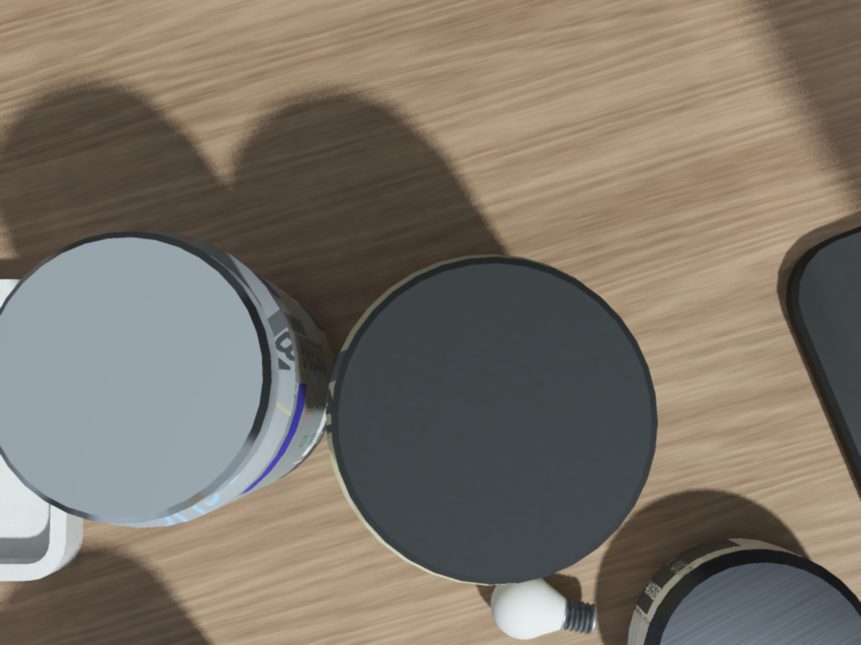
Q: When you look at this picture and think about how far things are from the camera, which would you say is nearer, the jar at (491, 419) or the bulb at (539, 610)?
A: the jar
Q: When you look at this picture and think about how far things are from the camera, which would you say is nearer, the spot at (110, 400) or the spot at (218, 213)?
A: the spot at (110, 400)
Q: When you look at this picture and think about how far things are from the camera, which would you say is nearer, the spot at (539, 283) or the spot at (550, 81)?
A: the spot at (539, 283)
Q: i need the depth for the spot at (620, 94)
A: about 0.378 m
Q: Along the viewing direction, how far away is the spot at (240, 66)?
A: about 0.381 m
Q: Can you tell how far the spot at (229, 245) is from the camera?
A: about 0.375 m
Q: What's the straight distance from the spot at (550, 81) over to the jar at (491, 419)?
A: about 0.193 m
